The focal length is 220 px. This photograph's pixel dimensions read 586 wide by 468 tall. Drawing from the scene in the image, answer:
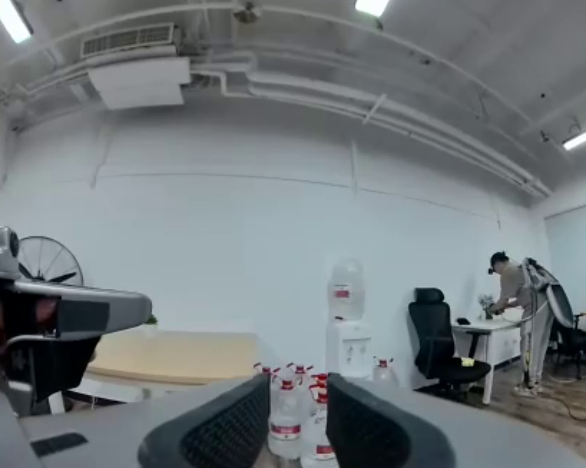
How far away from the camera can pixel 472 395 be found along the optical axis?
4.353 ft

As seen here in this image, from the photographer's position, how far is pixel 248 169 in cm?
191.0

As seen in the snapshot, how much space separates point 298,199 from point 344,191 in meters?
0.463

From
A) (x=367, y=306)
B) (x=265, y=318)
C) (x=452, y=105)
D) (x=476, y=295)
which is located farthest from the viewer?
(x=452, y=105)

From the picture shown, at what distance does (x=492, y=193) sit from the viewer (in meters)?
2.579

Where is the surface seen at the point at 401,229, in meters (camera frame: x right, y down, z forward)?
(1.087, -0.067, 2.033)

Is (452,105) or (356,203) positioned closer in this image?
(356,203)

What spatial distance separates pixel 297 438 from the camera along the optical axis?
3.029ft

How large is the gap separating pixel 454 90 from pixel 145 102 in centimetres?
350.8

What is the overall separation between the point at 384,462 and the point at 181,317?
5.812 feet

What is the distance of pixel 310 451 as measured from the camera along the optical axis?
77.4 centimetres

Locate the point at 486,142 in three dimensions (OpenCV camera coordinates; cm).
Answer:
(291.6, -154.0, 258.3)

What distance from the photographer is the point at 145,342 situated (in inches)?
38.27

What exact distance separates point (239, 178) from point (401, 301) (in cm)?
185.1

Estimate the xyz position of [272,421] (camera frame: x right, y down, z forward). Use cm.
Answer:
(-13.1, 108.4, 97.4)

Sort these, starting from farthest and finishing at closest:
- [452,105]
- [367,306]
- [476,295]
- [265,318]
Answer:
[452,105] > [476,295] > [367,306] > [265,318]

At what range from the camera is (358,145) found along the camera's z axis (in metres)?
2.230

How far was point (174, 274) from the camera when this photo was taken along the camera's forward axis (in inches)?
61.37

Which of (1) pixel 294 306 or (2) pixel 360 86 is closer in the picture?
(1) pixel 294 306

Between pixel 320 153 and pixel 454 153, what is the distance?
1.572 meters

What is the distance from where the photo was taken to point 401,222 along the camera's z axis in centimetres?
205.5

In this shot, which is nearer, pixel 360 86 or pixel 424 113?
pixel 424 113

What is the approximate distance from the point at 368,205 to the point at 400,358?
150.1cm
